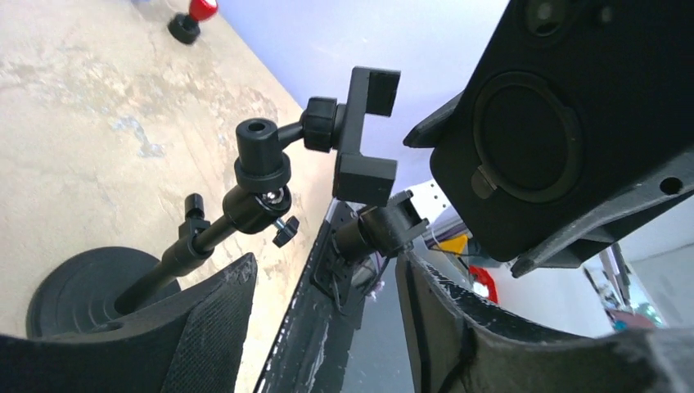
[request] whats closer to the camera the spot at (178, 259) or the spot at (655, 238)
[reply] It looks like the spot at (178, 259) is nearer.
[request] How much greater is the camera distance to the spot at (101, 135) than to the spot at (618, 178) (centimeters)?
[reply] by 24.5 cm
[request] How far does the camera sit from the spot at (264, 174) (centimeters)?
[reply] It's 17.1 cm away.
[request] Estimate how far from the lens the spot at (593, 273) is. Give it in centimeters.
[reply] 274.9 cm from the camera.
